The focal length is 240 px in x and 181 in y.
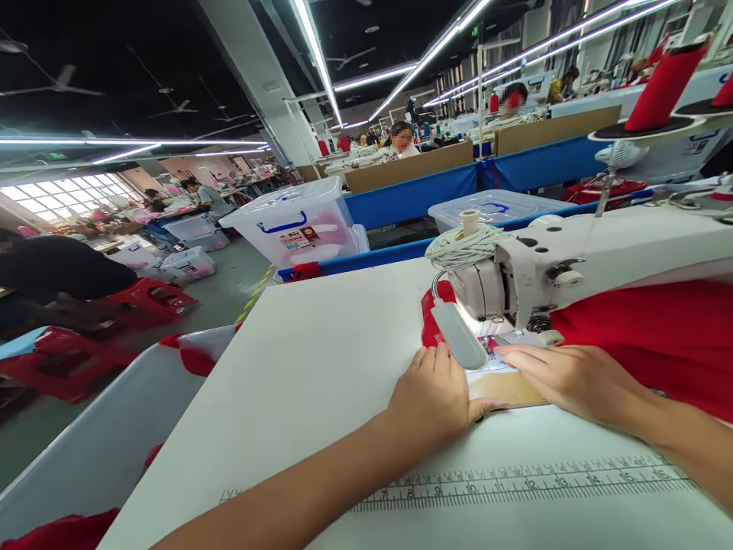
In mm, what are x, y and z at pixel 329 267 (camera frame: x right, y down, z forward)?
(-114, -31, 776)

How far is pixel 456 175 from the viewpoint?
4.924 feet

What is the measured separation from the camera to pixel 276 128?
423.7 centimetres

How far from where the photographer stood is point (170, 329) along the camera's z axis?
208.7 centimetres

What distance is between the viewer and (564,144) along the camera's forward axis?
141.6 cm

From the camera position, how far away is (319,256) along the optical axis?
92.0 cm

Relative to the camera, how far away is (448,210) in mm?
1192

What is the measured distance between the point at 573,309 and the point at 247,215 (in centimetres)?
85.5

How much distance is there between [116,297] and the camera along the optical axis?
226.4cm

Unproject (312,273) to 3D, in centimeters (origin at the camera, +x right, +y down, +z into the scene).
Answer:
(-16.9, -0.6, 77.8)

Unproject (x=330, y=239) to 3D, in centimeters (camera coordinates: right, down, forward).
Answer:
(-12.9, -17.2, 89.0)

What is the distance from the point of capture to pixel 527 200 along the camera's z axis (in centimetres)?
104.9

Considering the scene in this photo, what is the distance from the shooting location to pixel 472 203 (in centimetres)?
118.3
